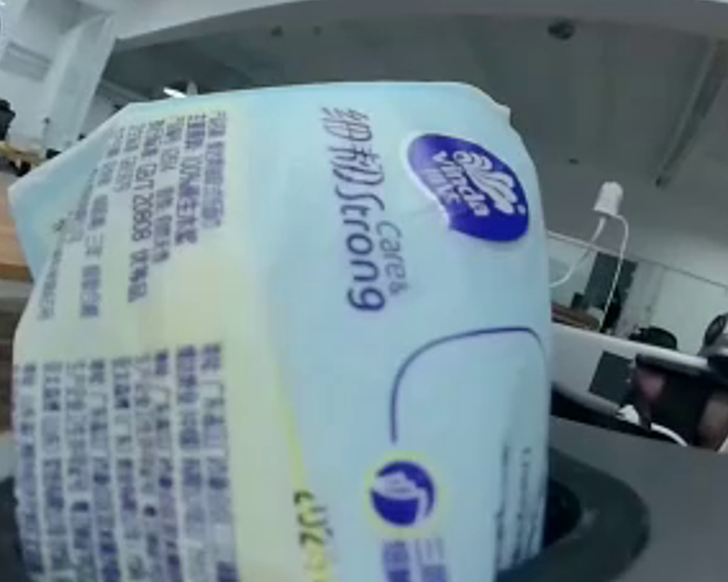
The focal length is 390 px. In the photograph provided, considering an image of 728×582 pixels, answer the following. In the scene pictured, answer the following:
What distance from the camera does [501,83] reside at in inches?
185.61

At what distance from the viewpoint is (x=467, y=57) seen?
172.29 inches

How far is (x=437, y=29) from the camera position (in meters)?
3.952

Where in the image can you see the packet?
[306,408]

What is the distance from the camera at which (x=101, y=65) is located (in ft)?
10.237

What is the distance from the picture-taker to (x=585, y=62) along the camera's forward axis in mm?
3681

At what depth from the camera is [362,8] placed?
171.9 cm

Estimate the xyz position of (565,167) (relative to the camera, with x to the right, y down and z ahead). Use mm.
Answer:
(3678, -2082, 6500)

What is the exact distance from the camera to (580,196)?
264.75 inches

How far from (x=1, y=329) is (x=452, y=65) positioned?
5.473 meters

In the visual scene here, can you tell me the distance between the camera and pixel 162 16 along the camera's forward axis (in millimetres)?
2664

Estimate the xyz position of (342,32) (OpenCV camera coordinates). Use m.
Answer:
(-0.203, -3.405, 4.408)
